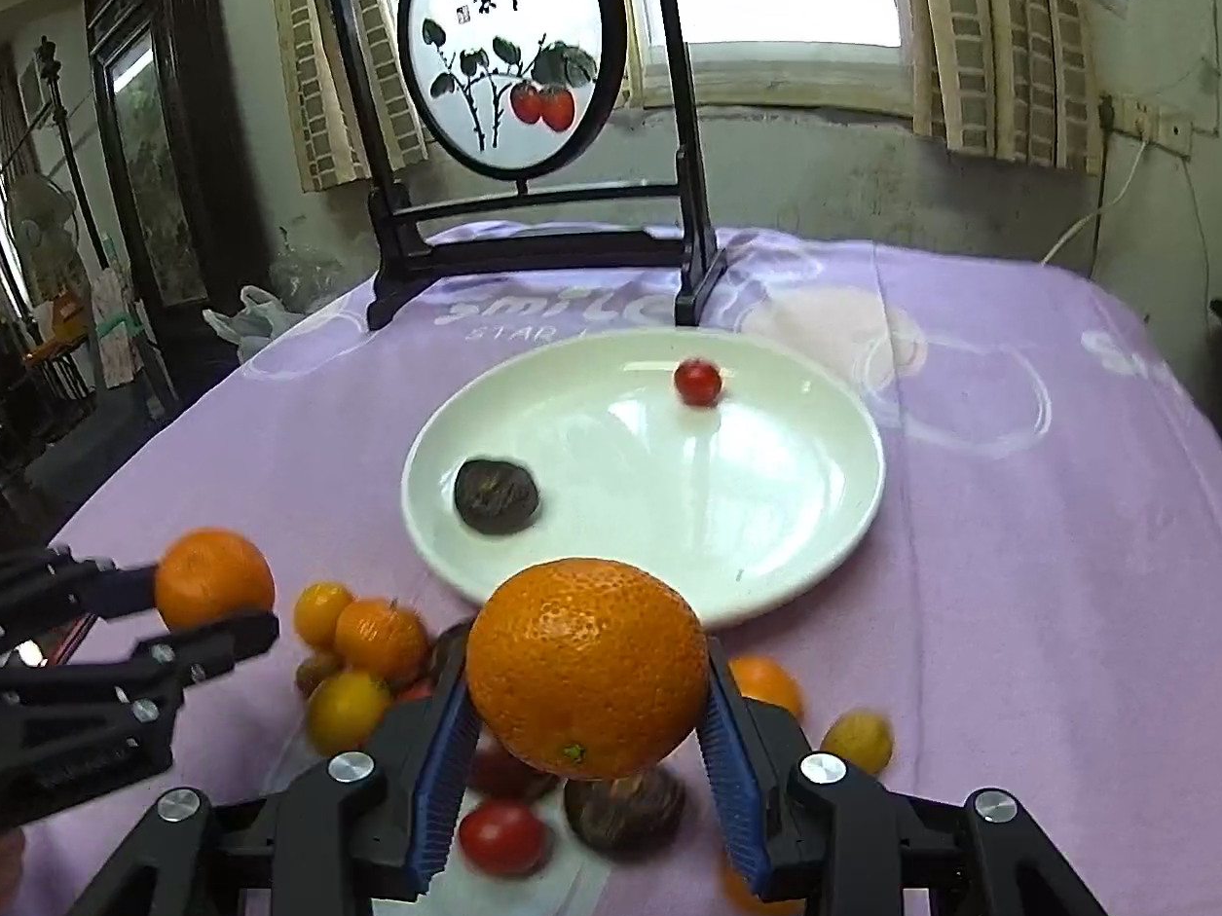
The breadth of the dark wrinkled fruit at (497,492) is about 2 inches.
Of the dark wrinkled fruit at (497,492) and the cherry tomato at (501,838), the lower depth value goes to the cherry tomato.
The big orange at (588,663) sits 4 inches from the camera.
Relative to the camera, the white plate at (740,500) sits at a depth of 12 inches.
